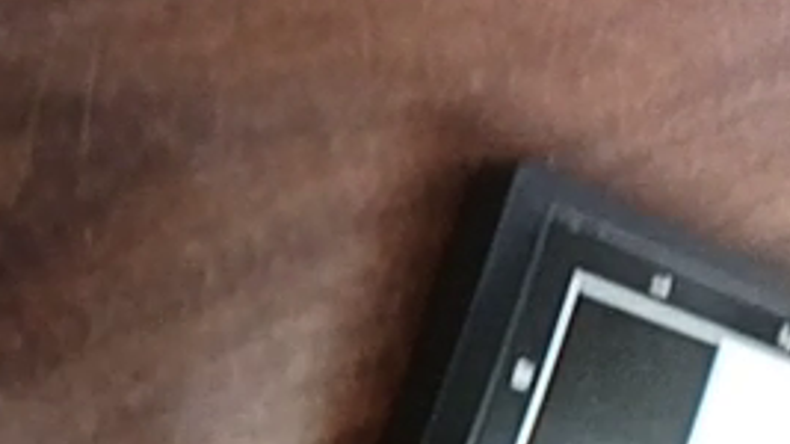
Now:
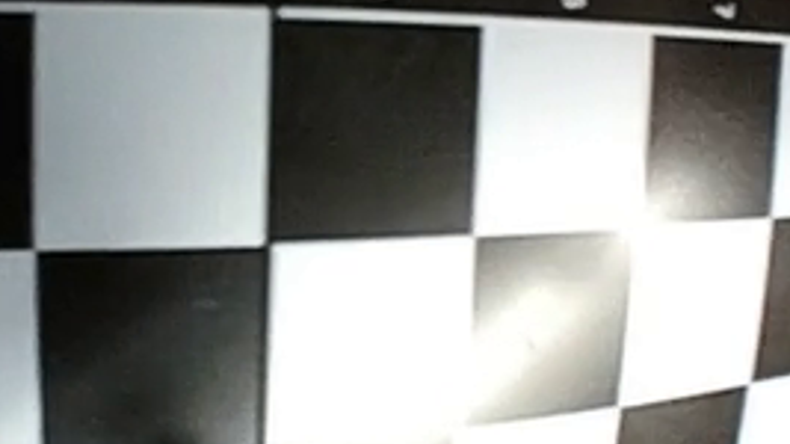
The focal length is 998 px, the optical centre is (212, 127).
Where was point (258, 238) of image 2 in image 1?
out of view
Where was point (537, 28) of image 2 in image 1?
out of view
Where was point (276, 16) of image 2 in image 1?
out of view
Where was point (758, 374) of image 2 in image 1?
out of view
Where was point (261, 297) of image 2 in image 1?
out of view
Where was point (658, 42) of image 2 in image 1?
out of view
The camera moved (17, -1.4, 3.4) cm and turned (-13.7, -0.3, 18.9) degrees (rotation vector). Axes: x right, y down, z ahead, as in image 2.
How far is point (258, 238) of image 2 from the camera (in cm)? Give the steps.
Match in image 1: out of view, so can't triangulate
Depth by eye ≈ 13.8 cm
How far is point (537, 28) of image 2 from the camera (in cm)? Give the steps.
Match in image 1: out of view, so can't triangulate
Depth by eye ≈ 14.5 cm
